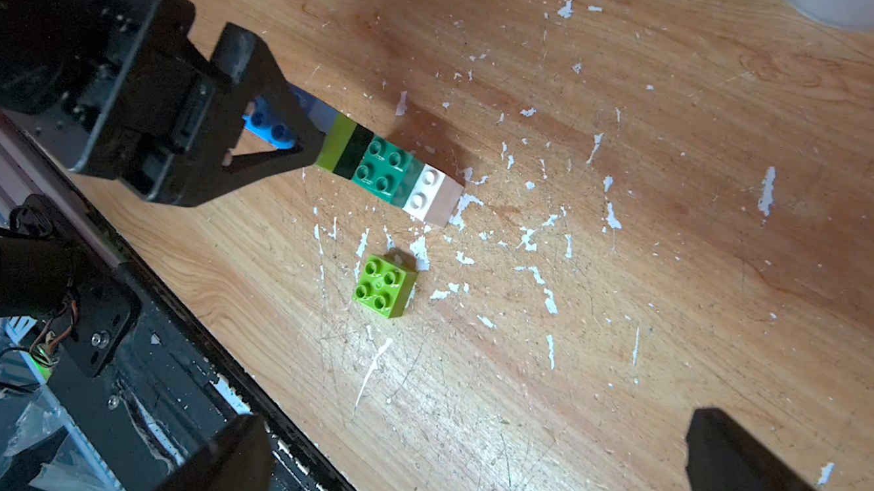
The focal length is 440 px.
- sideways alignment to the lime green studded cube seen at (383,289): Left 7 cm.
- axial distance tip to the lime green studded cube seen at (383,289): 18 cm.
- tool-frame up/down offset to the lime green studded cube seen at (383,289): Down 11 cm.
